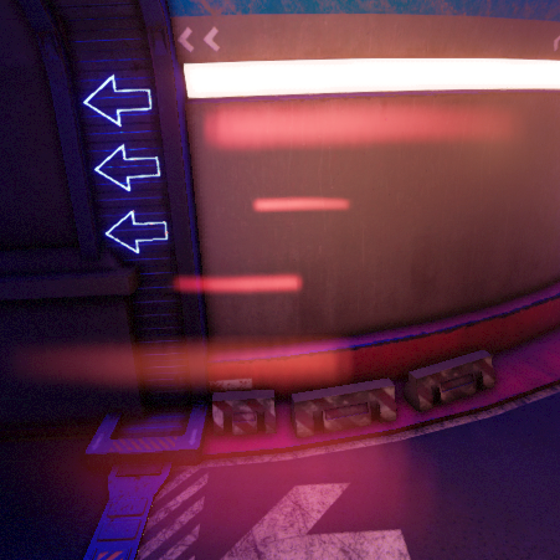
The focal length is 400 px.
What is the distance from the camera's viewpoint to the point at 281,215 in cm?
974

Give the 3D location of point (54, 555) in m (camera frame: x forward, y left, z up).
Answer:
(7.52, 4.00, -4.79)

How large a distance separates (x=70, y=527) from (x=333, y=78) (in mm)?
10866

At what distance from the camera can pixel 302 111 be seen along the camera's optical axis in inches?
349

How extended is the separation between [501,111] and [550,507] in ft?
29.9

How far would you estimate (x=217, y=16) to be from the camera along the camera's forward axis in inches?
293

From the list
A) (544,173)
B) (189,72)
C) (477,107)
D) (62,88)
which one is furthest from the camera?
(544,173)

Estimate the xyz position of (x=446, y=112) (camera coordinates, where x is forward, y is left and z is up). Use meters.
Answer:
(9.74, -4.22, 4.30)

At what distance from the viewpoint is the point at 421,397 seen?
33.5 ft

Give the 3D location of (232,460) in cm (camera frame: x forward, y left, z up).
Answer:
(934, 107, -394)

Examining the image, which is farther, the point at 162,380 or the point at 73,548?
the point at 162,380

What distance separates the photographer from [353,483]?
8668 millimetres

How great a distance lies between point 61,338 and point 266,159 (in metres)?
6.41

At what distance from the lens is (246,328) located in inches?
423

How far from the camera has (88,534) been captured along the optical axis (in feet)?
25.8

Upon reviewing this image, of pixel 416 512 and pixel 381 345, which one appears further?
pixel 381 345

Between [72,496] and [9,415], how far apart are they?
313 cm

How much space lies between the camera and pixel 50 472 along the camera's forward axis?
9.20 m

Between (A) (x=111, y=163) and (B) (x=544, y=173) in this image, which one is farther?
(B) (x=544, y=173)

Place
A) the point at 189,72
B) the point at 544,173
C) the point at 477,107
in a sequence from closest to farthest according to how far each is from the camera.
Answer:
the point at 189,72 < the point at 477,107 < the point at 544,173

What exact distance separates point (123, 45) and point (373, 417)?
997 cm

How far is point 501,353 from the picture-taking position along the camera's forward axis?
1256cm

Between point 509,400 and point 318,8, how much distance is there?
1049 centimetres
